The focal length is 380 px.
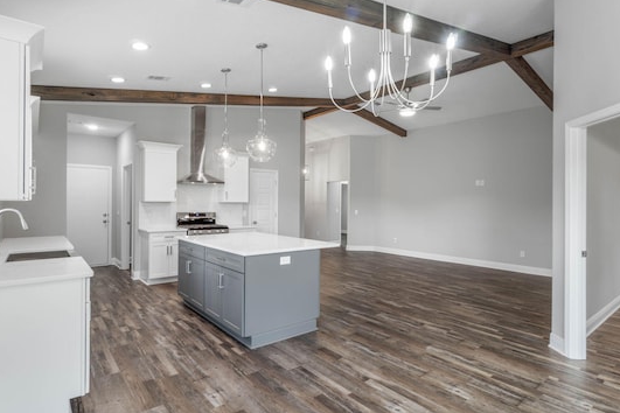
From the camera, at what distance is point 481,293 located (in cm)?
556

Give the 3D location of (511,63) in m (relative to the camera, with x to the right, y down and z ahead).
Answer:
(2.54, -1.80, 4.74)

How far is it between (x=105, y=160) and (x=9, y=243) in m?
3.44

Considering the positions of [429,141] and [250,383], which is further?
[429,141]

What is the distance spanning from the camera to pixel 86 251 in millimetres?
7367

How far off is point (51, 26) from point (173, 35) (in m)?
1.06

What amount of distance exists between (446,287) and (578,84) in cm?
360

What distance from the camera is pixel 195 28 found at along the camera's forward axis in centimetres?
365

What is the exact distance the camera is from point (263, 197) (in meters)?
7.77

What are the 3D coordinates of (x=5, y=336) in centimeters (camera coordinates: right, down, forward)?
(-174, 74, 216)

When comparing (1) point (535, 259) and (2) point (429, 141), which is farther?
(2) point (429, 141)

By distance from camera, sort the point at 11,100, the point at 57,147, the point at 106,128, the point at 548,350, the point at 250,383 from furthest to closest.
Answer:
1. the point at 106,128
2. the point at 57,147
3. the point at 548,350
4. the point at 250,383
5. the point at 11,100

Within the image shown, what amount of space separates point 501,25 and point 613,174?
2.40m

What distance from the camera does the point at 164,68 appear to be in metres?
4.73

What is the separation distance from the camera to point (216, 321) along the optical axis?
13.1 ft

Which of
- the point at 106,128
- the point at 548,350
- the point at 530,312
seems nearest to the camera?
the point at 548,350

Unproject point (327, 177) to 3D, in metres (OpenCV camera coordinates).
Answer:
(0.51, -0.84, 11.03)

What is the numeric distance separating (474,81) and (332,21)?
3.61m

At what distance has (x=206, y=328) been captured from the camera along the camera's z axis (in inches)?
157

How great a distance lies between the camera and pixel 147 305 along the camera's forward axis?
4865 mm

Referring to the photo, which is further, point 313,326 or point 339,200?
point 339,200

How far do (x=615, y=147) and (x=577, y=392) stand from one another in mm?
3506

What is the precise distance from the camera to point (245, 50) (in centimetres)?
430
